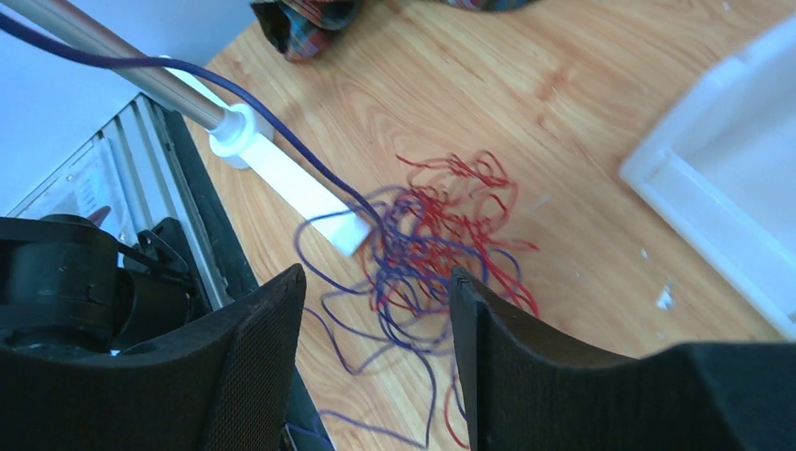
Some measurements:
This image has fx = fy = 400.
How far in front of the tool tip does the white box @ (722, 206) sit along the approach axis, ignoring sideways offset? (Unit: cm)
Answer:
5.2
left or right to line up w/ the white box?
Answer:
right
